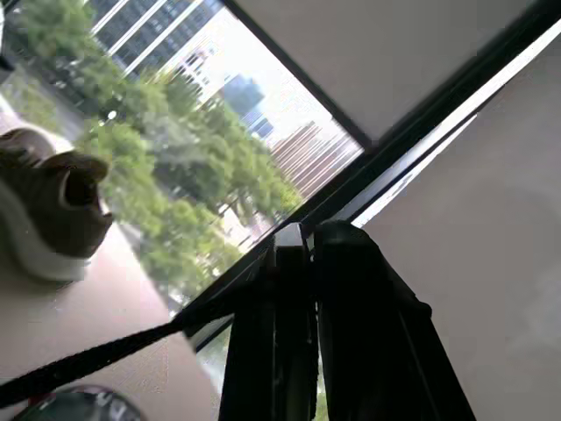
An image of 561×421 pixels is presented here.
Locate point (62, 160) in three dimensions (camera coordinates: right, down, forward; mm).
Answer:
(-214, -51, 345)

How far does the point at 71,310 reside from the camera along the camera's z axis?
1.117 ft

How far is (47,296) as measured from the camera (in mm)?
328

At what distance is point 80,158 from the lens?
35.9cm

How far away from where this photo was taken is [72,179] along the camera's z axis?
1.141 ft

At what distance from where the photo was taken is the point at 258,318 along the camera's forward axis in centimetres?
6.5

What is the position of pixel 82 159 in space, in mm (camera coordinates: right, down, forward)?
(-203, -54, 361)

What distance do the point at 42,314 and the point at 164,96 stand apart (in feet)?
2.887

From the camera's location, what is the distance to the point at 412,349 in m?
0.060

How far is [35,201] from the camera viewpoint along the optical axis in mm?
326

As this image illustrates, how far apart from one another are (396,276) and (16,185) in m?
0.379

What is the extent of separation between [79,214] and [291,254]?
312 millimetres

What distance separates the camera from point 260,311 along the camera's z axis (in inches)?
2.62

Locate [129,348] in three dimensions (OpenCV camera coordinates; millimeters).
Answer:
(-31, 30, 74)

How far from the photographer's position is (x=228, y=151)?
40.63 inches
